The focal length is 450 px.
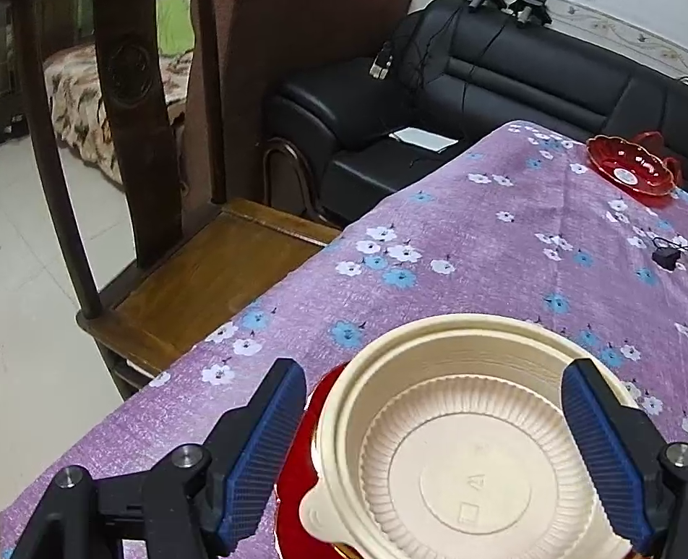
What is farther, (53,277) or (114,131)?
(53,277)

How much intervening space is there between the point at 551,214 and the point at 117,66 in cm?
63.6

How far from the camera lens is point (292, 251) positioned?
80.7cm

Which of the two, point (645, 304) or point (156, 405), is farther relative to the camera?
point (645, 304)

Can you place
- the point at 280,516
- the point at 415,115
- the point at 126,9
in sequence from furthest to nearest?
the point at 415,115
the point at 126,9
the point at 280,516

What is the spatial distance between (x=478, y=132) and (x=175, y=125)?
1.042 metres

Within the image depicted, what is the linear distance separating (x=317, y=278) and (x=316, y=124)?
1020mm

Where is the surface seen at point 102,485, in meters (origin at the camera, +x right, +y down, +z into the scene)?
(-0.054, 0.044, 0.078)

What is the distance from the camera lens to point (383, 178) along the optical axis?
120.4 centimetres

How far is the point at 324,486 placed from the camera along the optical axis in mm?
150

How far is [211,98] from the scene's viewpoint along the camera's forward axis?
2.460 feet

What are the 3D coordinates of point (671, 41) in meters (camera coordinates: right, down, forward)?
(1.193, -0.898, 1.148)

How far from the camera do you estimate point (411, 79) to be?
151.1 cm

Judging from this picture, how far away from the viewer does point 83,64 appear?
5.735 feet

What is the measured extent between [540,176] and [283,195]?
1.049m

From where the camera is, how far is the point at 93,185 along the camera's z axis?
69.19 inches

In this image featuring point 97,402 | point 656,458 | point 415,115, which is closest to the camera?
point 656,458

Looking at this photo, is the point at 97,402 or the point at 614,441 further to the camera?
the point at 97,402

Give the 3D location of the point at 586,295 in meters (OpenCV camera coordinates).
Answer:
(0.227, 0.018, 0.375)

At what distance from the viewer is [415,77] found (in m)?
1.507

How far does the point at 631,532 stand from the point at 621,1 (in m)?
1.839

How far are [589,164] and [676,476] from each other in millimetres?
669

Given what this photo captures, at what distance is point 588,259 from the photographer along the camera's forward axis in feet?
1.393
